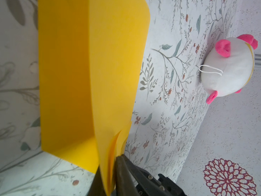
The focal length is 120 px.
Which gripper-frame move puts the fingers right at the plush toy @ (226, 70) (centimeters)? Just the number. Positive means right and up and forward. -> [+22.9, +2.2, +16.9]
